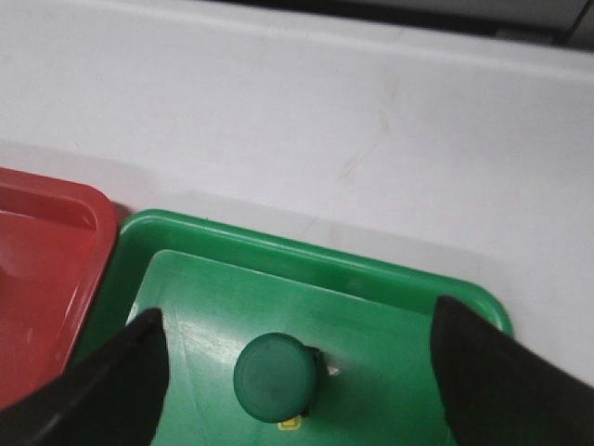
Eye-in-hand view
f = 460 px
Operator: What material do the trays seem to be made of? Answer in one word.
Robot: Plastic
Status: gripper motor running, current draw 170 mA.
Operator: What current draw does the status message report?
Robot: The reported current draw is 170 mA.
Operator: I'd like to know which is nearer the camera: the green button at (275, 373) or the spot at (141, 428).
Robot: The spot at (141, 428) is nearer the lens.
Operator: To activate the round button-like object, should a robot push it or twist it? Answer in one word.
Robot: Push
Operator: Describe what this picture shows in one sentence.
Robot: A green tray holding a round, dark green button-like object sits on a white surface beside a red tray, with two dark gripper fingers in the foreground.
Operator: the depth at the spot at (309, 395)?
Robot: Roughly 8.2in.
